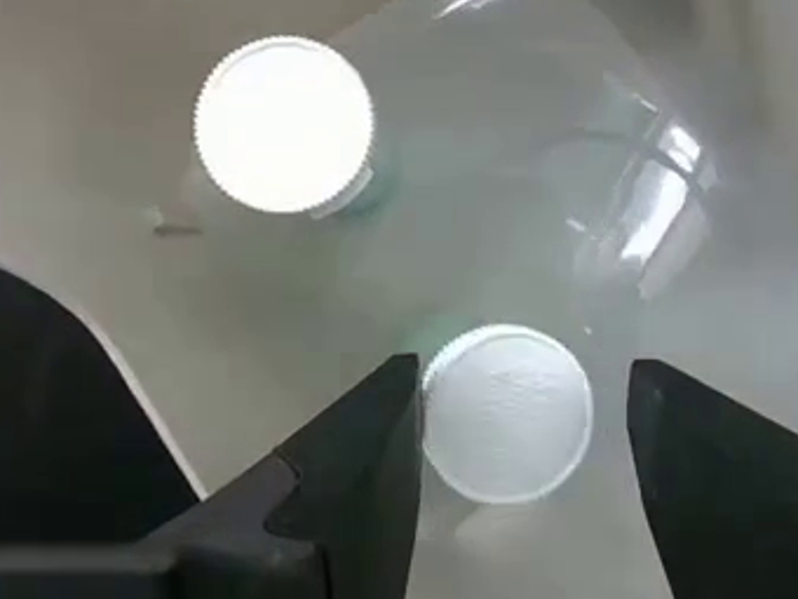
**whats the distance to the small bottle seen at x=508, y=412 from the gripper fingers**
About 1.2 cm.

